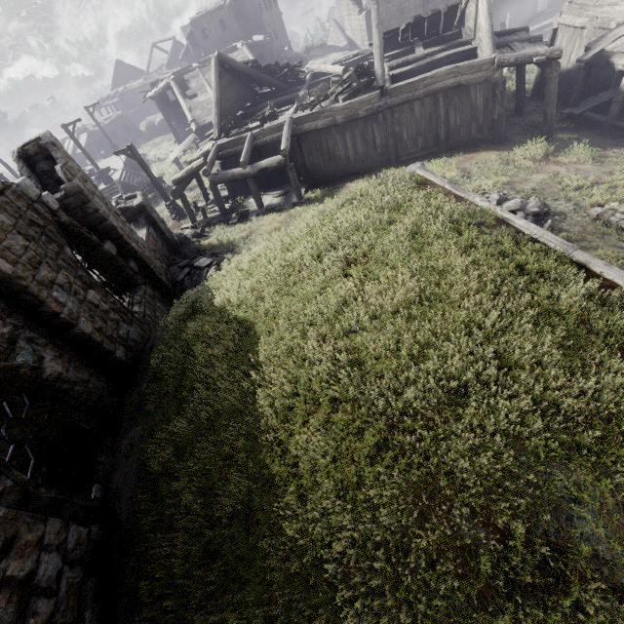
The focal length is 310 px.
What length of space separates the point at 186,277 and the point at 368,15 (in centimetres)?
3380

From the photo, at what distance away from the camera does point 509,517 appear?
8.07 feet

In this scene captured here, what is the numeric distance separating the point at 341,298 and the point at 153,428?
3.59m

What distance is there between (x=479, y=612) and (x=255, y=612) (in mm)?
1760

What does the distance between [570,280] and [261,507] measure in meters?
4.32

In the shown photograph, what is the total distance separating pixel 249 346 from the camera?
15.1ft

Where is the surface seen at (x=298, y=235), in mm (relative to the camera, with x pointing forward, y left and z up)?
(6125, 258, 1503)

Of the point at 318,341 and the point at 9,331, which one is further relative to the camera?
the point at 9,331

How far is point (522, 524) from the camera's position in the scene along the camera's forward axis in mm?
2330

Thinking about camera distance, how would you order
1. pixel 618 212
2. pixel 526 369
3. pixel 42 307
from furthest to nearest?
1. pixel 618 212
2. pixel 42 307
3. pixel 526 369

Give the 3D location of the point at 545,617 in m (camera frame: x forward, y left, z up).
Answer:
(2.13, -1.59, -2.09)

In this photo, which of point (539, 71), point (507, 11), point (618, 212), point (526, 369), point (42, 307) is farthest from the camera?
point (507, 11)

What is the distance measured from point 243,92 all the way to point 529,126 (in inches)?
695

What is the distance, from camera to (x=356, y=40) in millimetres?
33656

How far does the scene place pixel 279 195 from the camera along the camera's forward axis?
1742cm

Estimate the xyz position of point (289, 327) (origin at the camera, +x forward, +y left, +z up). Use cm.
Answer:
(458, 34, -22)

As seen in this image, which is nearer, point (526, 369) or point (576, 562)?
point (576, 562)

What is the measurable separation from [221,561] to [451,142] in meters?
18.2

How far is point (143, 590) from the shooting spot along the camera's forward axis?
3395 mm

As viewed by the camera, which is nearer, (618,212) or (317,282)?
(317,282)

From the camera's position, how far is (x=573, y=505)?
2.36 m

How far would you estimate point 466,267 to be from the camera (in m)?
4.16

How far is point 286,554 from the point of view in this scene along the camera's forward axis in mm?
2785
